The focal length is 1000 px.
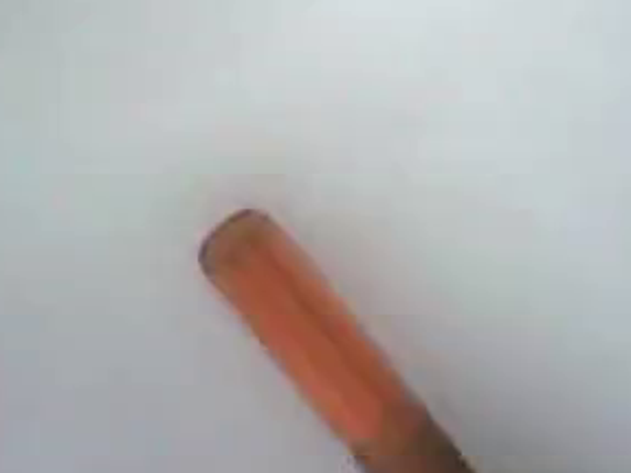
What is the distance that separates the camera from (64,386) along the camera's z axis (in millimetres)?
125

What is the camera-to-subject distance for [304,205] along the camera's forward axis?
0.130 meters

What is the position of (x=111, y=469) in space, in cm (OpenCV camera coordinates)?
(-2.7, 3.1, 13.0)

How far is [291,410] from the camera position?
132 mm

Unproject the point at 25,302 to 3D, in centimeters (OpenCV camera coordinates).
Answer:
(-3.6, 0.8, 12.1)

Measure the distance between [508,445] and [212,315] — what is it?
1.91 inches

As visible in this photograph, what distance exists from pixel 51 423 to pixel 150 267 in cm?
2.4

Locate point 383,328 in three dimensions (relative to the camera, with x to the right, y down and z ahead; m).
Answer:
(0.009, 0.013, 0.137)

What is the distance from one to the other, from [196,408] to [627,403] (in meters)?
0.061

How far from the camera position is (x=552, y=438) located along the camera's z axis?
0.477 ft

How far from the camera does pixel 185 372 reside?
5.04 inches

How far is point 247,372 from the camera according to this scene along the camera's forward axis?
0.129 metres

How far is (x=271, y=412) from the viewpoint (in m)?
0.132

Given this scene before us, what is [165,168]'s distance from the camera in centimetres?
12.3

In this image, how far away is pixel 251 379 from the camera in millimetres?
130
